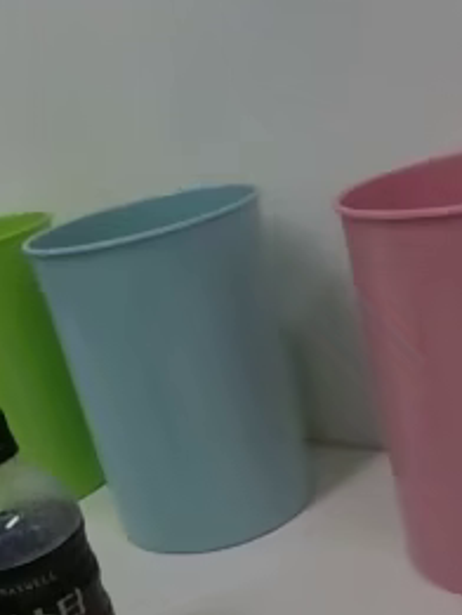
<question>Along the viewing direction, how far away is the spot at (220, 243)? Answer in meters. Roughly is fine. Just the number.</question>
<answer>0.58</answer>
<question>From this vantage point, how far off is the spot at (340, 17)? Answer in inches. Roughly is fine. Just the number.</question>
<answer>25</answer>
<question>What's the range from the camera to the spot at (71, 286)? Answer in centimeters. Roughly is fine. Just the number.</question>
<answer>58</answer>
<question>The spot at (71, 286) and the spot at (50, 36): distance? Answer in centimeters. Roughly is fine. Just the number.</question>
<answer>28</answer>
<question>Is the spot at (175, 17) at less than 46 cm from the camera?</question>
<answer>Nope.</answer>
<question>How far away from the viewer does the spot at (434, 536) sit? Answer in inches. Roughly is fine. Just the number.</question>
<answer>20</answer>
